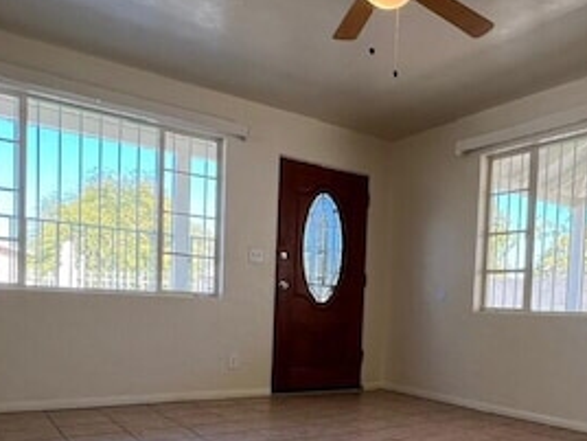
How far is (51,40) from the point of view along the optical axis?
472 centimetres

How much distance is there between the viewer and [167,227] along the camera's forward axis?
16.7 ft

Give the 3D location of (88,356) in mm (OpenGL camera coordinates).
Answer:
(-1453, -1056, -4641)

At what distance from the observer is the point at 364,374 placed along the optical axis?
5.73 m

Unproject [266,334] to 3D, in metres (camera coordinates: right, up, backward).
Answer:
(-0.21, -1.05, -5.29)

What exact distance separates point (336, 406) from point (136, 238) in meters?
2.04

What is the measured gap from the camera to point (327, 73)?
4572 millimetres

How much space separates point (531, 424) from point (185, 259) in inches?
121

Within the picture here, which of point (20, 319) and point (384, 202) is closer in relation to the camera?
point (20, 319)

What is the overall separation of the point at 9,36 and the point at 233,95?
1500 mm

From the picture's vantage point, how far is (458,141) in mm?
5154

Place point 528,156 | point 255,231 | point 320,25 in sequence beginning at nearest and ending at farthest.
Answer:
1. point 320,25
2. point 528,156
3. point 255,231

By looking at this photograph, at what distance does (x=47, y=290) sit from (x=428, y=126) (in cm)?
340

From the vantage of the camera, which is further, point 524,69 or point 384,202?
point 384,202

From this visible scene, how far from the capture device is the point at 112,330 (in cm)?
474

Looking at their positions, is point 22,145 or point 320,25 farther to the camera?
point 22,145

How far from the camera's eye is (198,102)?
5234 mm

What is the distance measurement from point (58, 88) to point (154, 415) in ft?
7.69

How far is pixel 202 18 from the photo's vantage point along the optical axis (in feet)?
13.1

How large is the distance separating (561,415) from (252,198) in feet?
10.3

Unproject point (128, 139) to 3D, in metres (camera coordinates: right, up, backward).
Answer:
(-1.16, 0.54, -5.04)

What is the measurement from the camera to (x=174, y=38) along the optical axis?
436cm

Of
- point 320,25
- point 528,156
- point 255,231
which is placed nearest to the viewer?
point 320,25
